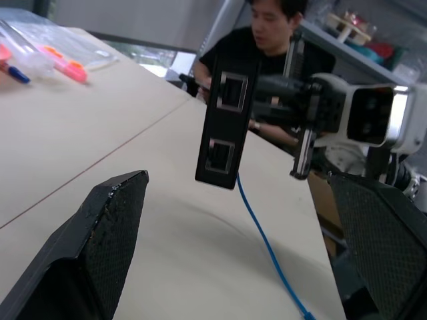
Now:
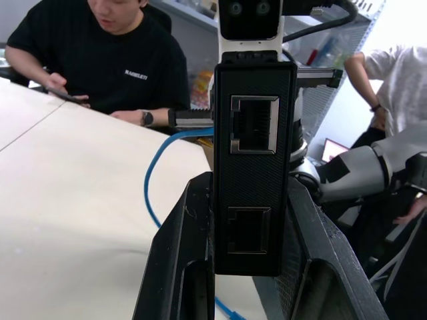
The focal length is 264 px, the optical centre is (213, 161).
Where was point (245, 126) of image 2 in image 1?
moved
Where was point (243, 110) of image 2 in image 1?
moved
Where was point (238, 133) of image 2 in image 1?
moved
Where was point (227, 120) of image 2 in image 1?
moved
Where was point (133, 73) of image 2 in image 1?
hidden
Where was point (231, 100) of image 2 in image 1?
moved
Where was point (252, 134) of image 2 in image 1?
moved
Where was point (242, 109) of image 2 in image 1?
moved
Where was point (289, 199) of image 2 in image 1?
on the gripper
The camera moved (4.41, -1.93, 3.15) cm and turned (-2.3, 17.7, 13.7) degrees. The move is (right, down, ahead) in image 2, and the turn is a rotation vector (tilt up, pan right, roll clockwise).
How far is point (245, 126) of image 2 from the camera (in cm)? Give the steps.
Match in image 1: it moved, so can't triangulate
Depth by eye ≈ 7.1 cm
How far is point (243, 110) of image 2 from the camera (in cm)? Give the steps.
Match in image 1: it moved, so can't triangulate
Depth by eye ≈ 7.1 cm
